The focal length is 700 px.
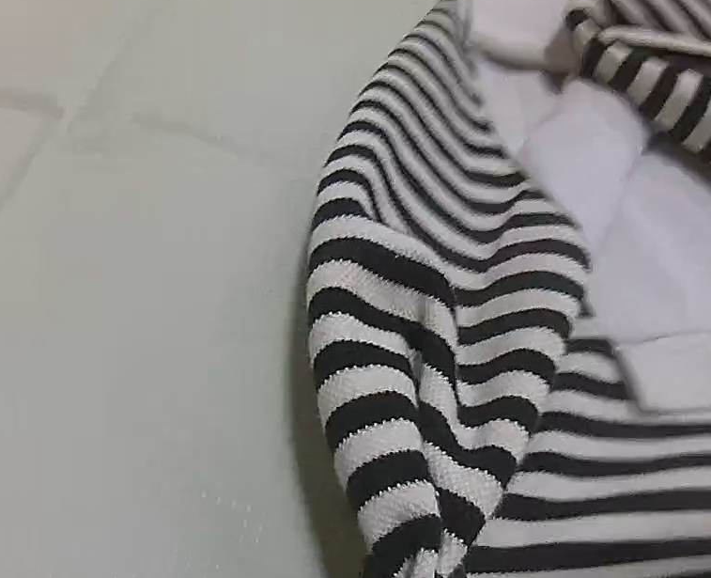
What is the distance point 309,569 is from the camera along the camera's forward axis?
0.19 metres

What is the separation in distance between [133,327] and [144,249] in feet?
0.10

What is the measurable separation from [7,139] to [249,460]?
0.540ft

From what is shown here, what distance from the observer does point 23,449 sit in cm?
19.6

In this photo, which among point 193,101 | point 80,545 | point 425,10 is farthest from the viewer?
point 425,10

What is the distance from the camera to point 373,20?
316 mm

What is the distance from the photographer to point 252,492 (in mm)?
200

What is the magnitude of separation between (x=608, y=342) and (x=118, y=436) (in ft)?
0.52

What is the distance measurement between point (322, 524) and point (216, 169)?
0.14 m

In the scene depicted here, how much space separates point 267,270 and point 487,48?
0.14 metres

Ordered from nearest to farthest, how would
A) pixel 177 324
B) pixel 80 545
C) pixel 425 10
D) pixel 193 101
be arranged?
pixel 80 545
pixel 177 324
pixel 193 101
pixel 425 10

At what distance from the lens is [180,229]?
0.24m

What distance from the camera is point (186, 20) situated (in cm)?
30.0

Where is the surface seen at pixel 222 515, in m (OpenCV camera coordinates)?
(-0.040, 0.065, 0.195)

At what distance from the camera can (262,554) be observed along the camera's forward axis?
190 millimetres

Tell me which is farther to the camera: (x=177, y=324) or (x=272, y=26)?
(x=272, y=26)

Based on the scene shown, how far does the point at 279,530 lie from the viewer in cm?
19.5

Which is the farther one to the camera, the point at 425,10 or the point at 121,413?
the point at 425,10

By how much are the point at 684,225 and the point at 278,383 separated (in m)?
0.17

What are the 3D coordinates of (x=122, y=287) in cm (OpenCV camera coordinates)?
(-7.8, -0.2, 22.8)

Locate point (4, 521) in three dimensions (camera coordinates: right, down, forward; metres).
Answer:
(-0.107, 0.065, 0.184)

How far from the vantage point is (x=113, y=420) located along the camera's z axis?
205 mm
